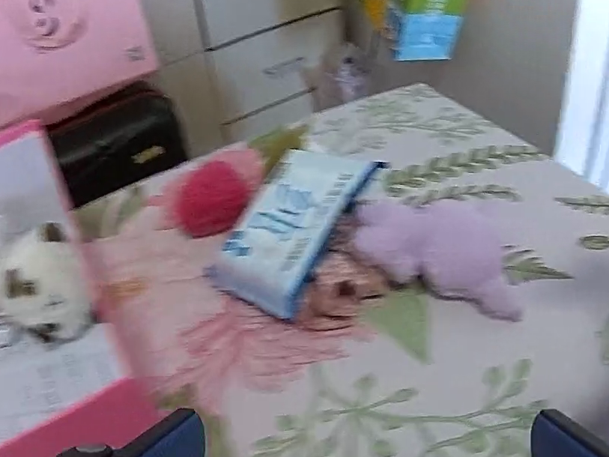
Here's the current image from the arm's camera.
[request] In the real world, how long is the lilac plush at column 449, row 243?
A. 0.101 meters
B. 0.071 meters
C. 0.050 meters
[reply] A. 0.101 meters
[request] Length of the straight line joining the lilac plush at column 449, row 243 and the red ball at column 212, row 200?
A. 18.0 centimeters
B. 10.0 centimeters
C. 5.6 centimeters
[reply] A. 18.0 centimeters
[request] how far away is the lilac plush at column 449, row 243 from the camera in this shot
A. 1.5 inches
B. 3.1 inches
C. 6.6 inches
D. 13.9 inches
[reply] D. 13.9 inches
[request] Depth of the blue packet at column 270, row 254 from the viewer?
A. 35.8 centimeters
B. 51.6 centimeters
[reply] A. 35.8 centimeters
